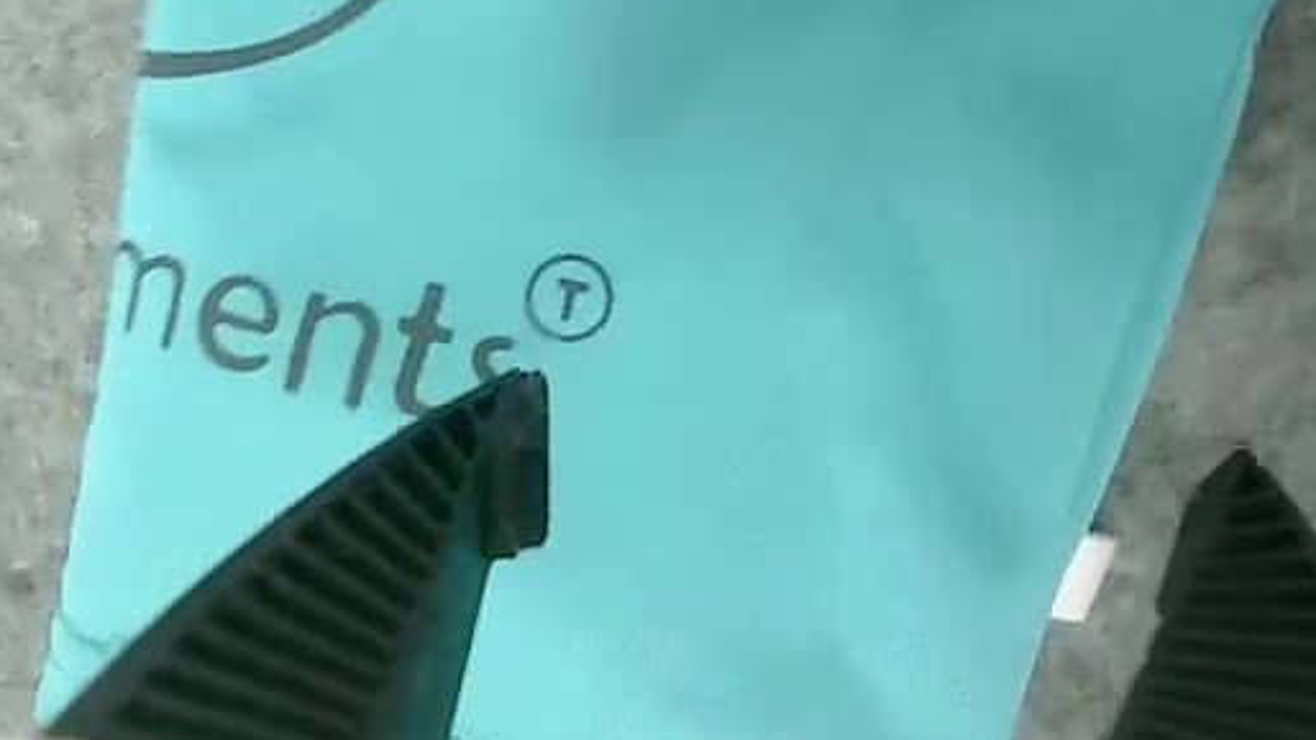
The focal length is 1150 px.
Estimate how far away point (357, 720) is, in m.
0.084
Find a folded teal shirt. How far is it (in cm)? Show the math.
Pixel: (807, 96)
Opposite edges: (123, 195), (1156, 350)
Size in pixels = sqrt((1156 - 123)^2 + (350 - 195)^2) = 1045 px
Physical size: about 15.8 cm
Distance from the camera = focal length * physical size / size in pixels = 1150 * 15.8 / 1045 = 17.4 cm
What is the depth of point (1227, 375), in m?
0.164
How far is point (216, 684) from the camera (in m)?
0.085
